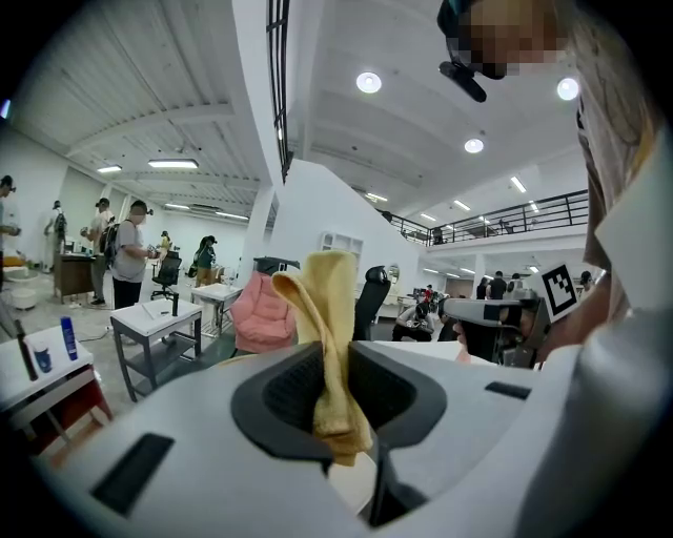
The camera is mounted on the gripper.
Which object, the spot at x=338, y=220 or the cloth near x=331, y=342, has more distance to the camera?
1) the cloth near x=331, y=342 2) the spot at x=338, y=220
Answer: 2
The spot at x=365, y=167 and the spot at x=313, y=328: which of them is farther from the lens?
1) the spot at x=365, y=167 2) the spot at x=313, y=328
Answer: 1
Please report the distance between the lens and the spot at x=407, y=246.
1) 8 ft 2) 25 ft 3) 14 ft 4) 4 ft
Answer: 3
